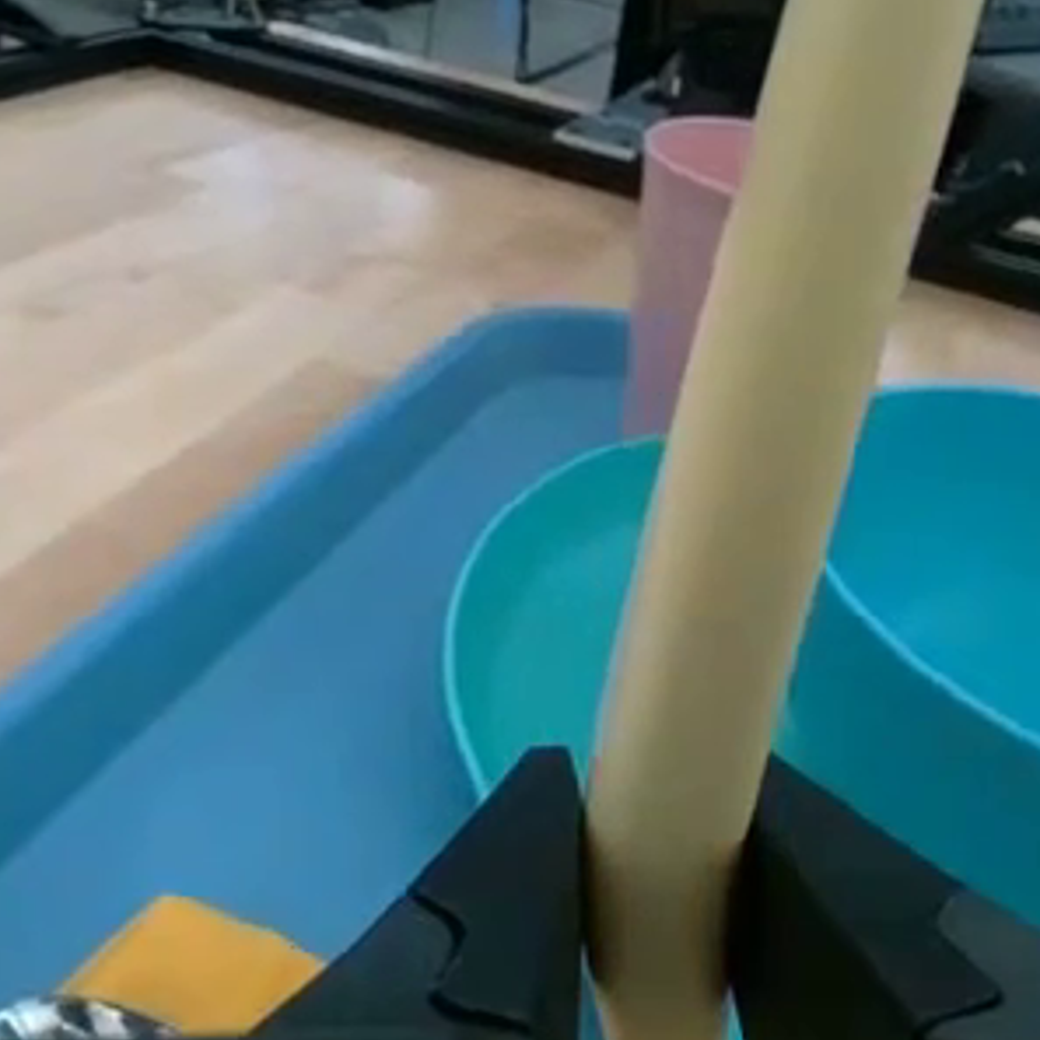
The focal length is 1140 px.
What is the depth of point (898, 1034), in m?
0.061
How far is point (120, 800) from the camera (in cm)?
25.4
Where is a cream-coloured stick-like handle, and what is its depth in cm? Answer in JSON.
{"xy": [880, 15], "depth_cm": 7.3}
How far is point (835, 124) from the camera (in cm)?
7.5
